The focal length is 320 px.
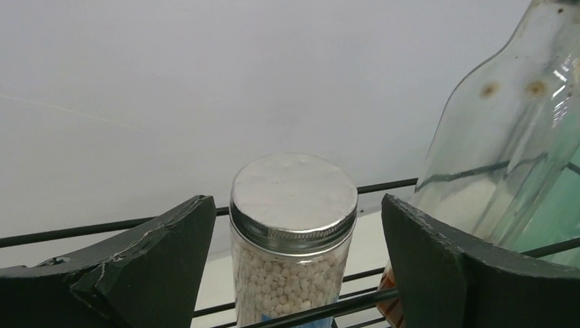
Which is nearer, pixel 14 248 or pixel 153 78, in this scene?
pixel 153 78

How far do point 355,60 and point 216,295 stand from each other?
13.94 inches

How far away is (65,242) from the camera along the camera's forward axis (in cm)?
38.7

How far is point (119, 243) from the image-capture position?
0.089m

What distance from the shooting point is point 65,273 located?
6.0 centimetres

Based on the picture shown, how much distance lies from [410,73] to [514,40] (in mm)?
337

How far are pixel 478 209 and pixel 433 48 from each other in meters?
0.356

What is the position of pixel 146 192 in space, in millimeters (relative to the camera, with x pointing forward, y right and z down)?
(397, -177, 35)

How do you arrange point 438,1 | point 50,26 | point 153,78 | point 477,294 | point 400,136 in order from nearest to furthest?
point 477,294 → point 50,26 → point 153,78 → point 438,1 → point 400,136

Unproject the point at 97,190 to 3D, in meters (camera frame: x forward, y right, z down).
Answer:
(0.372, -0.222, 0.031)

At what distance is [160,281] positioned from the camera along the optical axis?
0.314 feet

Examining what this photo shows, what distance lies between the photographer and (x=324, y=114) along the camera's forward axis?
1.449ft

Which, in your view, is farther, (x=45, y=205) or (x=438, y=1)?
(x=438, y=1)

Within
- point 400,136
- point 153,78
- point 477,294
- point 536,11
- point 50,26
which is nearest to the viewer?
point 477,294

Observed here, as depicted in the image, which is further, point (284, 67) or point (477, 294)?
point (284, 67)

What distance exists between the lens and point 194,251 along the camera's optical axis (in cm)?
12.5

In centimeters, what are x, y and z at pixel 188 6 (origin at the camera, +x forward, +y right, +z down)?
(30.8, -9.7, -15.2)

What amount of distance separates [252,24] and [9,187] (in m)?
0.301

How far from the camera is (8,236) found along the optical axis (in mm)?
358

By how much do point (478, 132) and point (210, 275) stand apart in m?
0.389

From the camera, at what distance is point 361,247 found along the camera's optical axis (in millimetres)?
490

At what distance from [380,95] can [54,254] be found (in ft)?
1.547

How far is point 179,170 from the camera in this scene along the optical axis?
0.400 meters
